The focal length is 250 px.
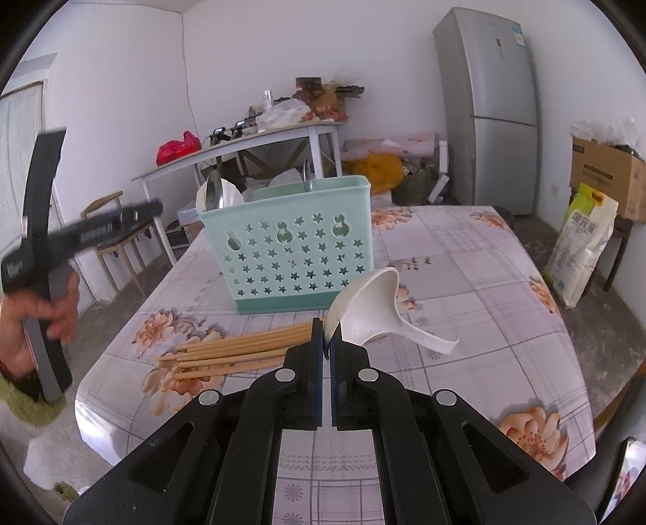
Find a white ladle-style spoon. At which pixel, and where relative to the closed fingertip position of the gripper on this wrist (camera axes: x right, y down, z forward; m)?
(374, 311), offset (0.025, -0.009, 0.018)

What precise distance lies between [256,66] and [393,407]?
102.53 inches

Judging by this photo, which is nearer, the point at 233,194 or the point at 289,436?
the point at 289,436

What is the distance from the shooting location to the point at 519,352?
0.19m

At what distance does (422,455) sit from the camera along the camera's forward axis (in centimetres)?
4.4

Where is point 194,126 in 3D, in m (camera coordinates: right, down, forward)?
(-1.488, -1.529, 2.118)

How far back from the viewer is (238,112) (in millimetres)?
1962

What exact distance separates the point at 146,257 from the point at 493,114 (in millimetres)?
2855

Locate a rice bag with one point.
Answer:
(582, 255)

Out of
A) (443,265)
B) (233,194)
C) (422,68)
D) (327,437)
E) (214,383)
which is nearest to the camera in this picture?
(327,437)

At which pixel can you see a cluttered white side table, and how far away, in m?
(253, 140), 0.950 m

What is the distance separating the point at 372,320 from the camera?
14.8 centimetres

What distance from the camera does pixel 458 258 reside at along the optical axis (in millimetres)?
356

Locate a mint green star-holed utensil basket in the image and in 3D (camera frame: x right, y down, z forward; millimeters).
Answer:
(299, 246), at (-33, -20, 263)

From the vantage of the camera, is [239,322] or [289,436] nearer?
[289,436]

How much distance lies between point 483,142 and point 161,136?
106.81 inches

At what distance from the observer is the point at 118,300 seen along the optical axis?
4.241 ft

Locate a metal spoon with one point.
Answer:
(211, 195)

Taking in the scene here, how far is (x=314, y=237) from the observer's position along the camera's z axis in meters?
0.26

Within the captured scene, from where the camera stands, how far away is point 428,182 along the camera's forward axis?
1816 millimetres

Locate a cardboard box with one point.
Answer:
(606, 174)

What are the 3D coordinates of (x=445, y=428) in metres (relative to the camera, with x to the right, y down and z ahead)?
(0.031, 0.044, 0.051)

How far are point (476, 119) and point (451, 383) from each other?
172.6 centimetres
